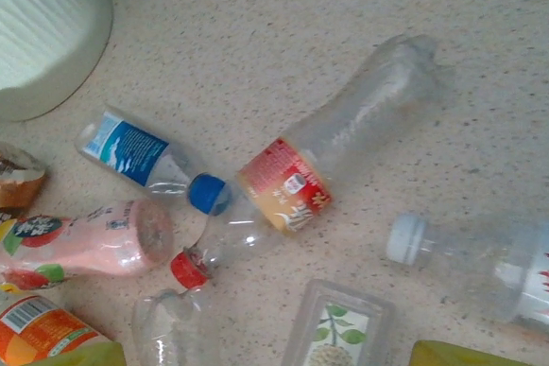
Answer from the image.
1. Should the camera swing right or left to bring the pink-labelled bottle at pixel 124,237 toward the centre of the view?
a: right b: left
b
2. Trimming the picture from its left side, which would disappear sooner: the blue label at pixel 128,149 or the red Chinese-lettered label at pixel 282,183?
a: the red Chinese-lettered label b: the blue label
b
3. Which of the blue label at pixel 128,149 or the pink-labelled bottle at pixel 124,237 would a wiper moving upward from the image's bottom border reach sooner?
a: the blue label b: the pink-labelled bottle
b
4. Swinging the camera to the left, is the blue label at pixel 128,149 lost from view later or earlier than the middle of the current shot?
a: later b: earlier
a
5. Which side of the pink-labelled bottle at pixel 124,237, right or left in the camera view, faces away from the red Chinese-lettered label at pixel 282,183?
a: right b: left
b
